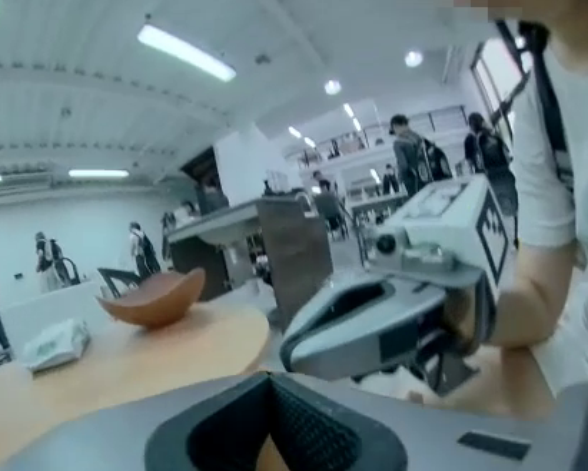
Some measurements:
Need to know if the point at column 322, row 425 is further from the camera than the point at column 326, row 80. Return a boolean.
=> False
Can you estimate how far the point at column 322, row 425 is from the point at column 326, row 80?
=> 13.0 ft.
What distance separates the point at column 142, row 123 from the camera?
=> 9.4 ft.
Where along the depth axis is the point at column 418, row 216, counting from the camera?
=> 0.6 ft.
